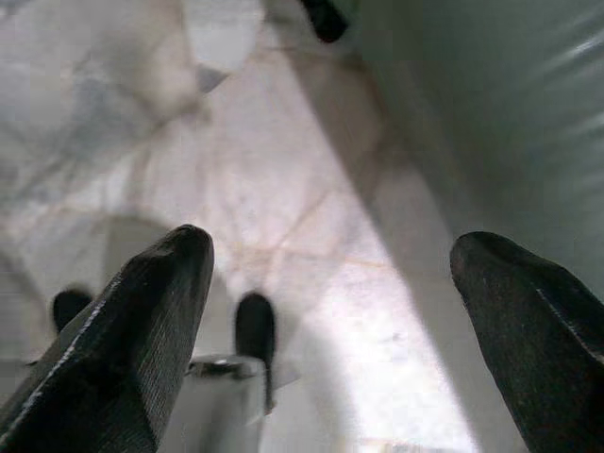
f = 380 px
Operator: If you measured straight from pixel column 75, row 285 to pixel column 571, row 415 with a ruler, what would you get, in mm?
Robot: 736 mm
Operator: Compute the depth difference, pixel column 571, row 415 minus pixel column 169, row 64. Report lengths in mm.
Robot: -621 mm
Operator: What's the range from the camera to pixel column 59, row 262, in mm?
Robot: 653 mm
